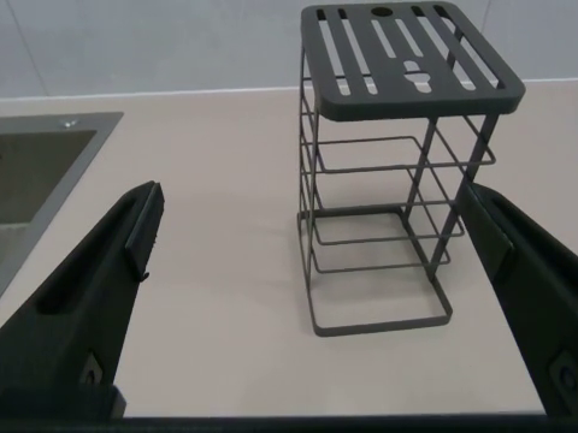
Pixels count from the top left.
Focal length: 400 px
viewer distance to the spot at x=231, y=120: 60 cm
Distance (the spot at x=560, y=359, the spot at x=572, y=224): 40 cm
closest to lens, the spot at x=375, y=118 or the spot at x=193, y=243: The spot at x=375, y=118
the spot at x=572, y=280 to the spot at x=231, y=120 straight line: 56 cm
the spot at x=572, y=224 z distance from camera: 41 cm
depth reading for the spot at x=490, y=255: 11 cm
